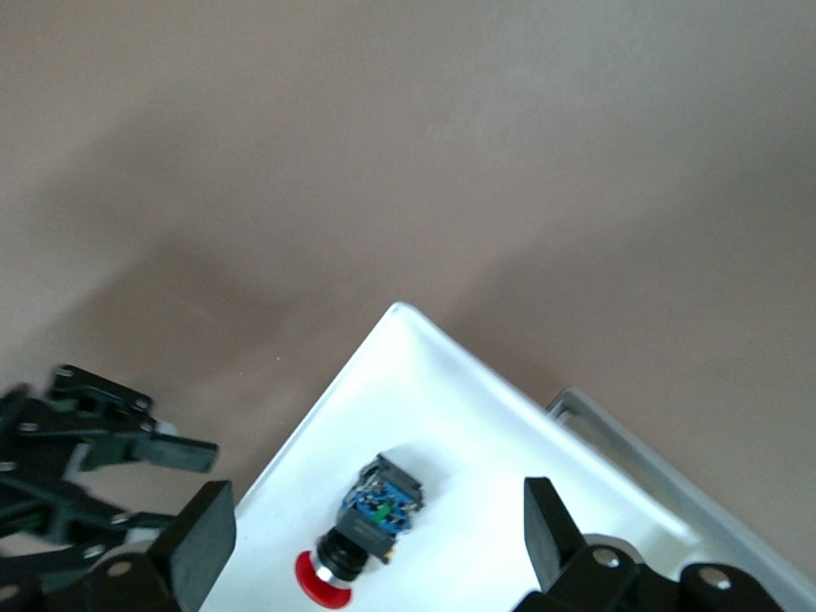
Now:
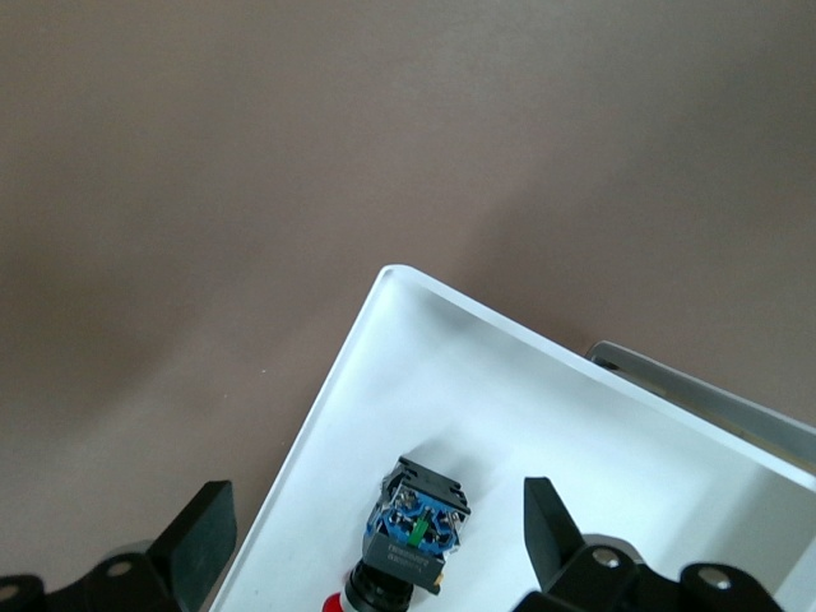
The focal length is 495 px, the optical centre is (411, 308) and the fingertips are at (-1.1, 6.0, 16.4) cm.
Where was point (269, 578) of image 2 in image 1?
[257, 529]
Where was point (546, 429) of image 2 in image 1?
[497, 452]
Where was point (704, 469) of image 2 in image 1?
[614, 510]
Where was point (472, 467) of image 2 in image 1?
[433, 472]
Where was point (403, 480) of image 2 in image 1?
[377, 471]
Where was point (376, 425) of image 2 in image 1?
[365, 423]
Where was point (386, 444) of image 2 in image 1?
[368, 441]
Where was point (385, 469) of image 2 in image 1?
[365, 460]
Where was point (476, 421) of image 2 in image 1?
[444, 437]
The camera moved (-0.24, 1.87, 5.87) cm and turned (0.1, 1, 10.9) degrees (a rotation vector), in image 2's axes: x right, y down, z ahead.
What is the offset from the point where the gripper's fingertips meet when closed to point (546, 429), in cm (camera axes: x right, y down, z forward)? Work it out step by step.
Match in image 1: (497, 452)
Lens distortion: small
Corrected for the turn = (497, 452) rotated by (-0.1, -1, -10.9) degrees = (514, 434)
Shift in x = 514 − 546 = -32 px
Pixels from centre = 514 − 411 = 103 px
Depth = (focal length × move right − pixels from centre × move ahead) ÷ shift = (495 × (-0.24) − 103 × 5.87) ÷ (-32) = (-118.8 − 604.61) ÷ (-32) = -723.41 ÷ (-32) = 22.6 cm
Right of the camera = (x − centre x) × depth ÷ focal length = (546 − 411) × 22.6 ÷ 495 = 6.2 cm
Down from the camera = (y − centre y) × depth ÷ focal length = (429 − 308) × 22.6 ÷ 495 = 5.5 cm
From the fingertips = (right, down, depth) − fingertips = (6.2, 5.5, 22.6) − (-1.1, 6.0, 16.4) = (7.3, -0.5, 6.2) cm
Between the fingers? no
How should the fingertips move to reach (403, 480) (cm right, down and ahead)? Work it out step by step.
Match in image 1: (377, 471)
Lens distortion: small
Corrected for the turn = (377, 471) rotated by (-0.1, -1, -10.9) degrees = (400, 476)
Shift in y = 476 − 480 = -4 px, too small to triangulate
Depth ≈ 21.2 cm
Right of the camera = (x − centre x) × depth ÷ focal length = (403 − 411) × 21.2 ÷ 495 = -0.3 cm
Down from the camera = (y − centre y) × depth ÷ focal length = (480 − 308) × 21.2 ÷ 495 = 7.4 cm
From the fingertips = (right, down, depth) − fingertips = (-0.3, 7.4, 21.2) − (-1.1, 6.0, 16.4) = (0.8, 1.4, 4.8) cm
Between the fingers? no
